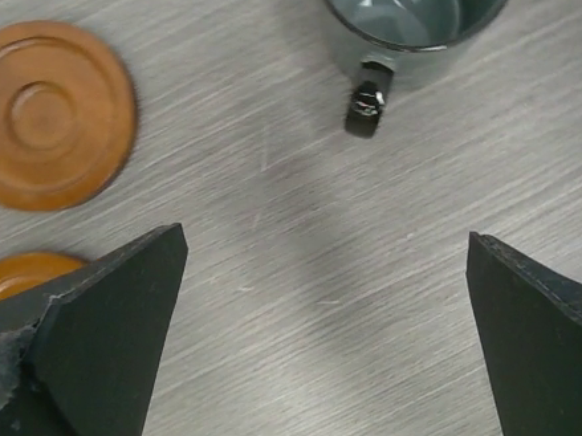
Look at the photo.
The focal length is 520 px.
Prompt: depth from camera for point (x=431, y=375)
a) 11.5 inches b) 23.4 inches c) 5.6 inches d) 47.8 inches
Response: a) 11.5 inches

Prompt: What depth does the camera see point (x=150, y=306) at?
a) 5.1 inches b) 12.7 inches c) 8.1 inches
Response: a) 5.1 inches

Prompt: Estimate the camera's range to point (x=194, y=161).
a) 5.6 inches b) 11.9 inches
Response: b) 11.9 inches

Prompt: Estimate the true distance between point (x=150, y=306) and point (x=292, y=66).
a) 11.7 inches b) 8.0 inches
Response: b) 8.0 inches

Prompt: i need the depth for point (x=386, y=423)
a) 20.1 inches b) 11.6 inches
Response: b) 11.6 inches

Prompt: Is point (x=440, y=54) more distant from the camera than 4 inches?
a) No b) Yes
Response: b) Yes

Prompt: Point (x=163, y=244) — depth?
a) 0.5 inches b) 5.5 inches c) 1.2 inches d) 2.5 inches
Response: b) 5.5 inches

